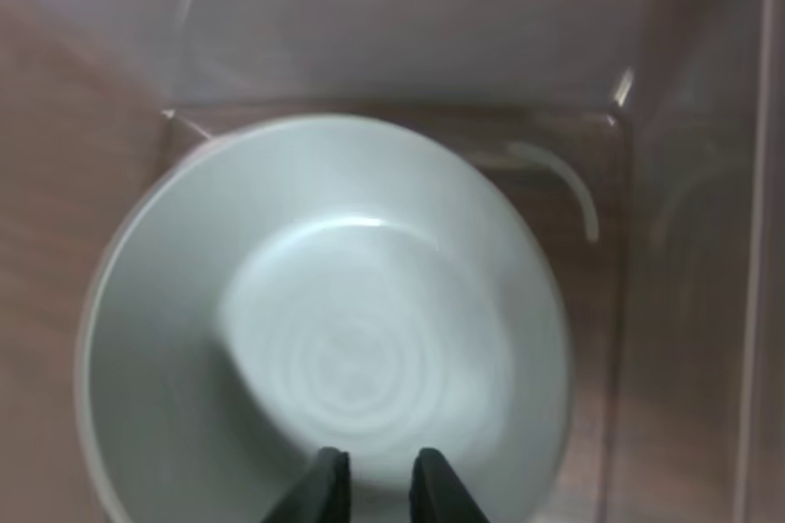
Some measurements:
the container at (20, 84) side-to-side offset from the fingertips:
Left by 14 centimeters.
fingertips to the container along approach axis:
17 centimeters.
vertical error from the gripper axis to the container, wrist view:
Up by 5 centimeters.
